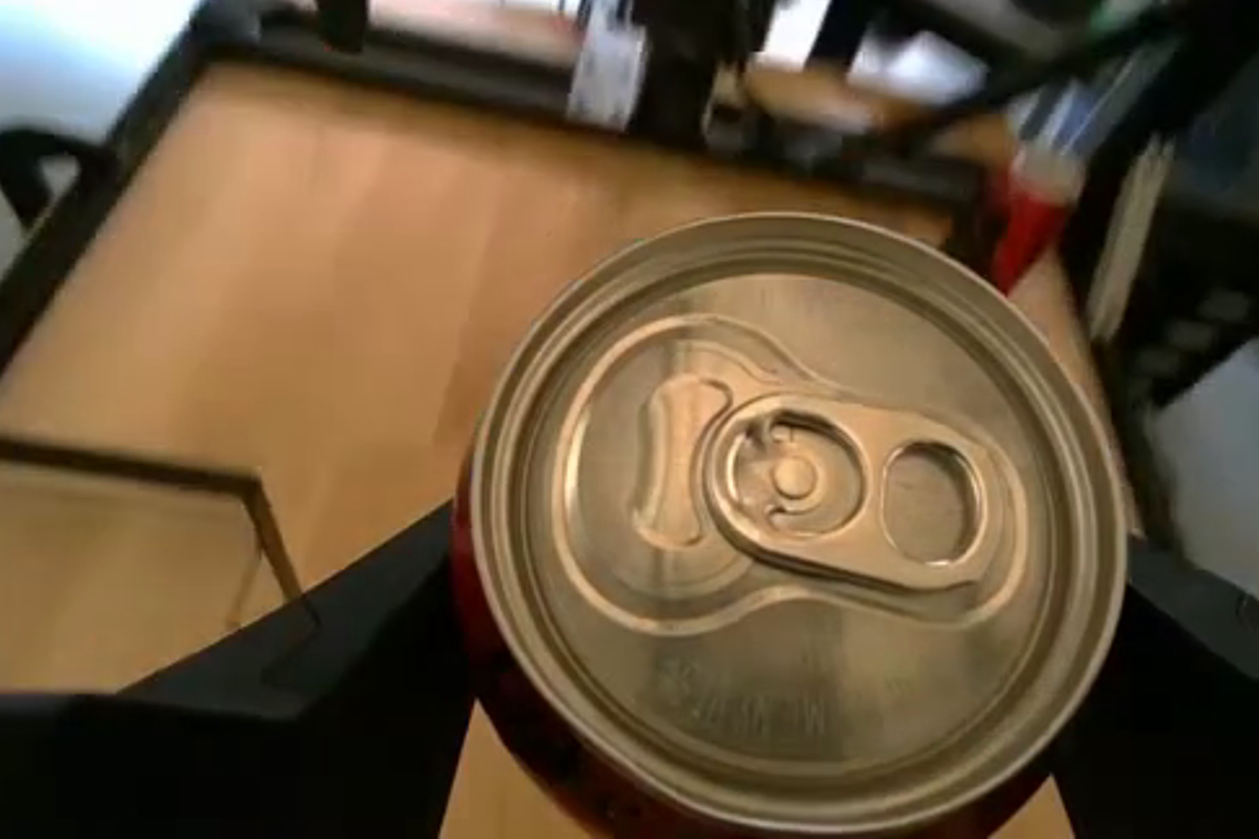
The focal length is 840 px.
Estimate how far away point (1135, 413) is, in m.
0.636
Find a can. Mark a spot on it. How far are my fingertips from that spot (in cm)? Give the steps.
Where the fingertips would meet: at (720, 528), depth ≈ 11.0 cm
Can: at (793, 511), depth ≈ 7.6 cm
Ahead = object depth − fingertip depth = 7.6 − 11.0 = -3.4 cm
Right of the fingertips ≈ 0.4 cm
Down from the fingertips ≈ -0.7 cm
Straight-line distance = √(ahead² + right² + down²) = √((-3.4)² + 0.4² + (-0.7)²) = 3.5 cm
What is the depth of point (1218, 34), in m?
0.575
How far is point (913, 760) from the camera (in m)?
0.068
